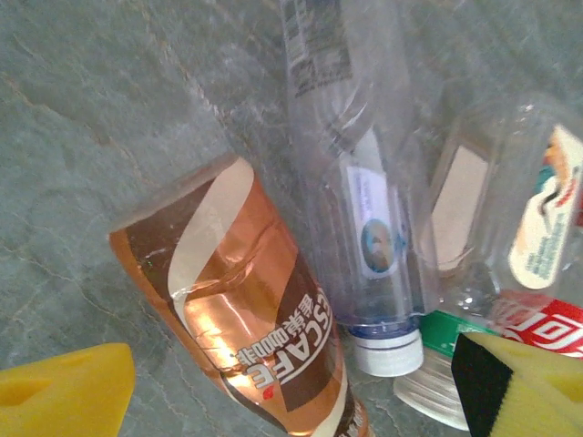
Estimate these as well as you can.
Would you say the spot at pixel (37, 25) sits under 7.6 centimetres away from the camera? Write 1 for yes and 0 for no.
Answer:
0
Is the spot at pixel (222, 93) located more distant from the camera compared to the spot at pixel (265, 282)? Write 1 for yes and 0 for no.
Answer:
1
Is the spot at pixel (518, 125) farther from the camera than the spot at pixel (342, 202)? Write 1 for yes and 0 for no.
Answer:
1
Tell me if the spot at pixel (264, 338) is farther away than the spot at pixel (132, 213). Write 1 for yes and 0 for no.
Answer:
0
What's the as-the-crow-flies distance from the spot at pixel (264, 338) to the spot at pixel (132, 213)? (in centimetres)
Answer:
9
Estimate, in the real 3D scene, the distance from the spot at pixel (222, 93) to the spot at pixel (265, 282). (in centimetres)
Answer:
10
What is the direct line distance between the spot at pixel (342, 202) and the spot at pixel (37, 25)? (in centimetres)
Answer:
15
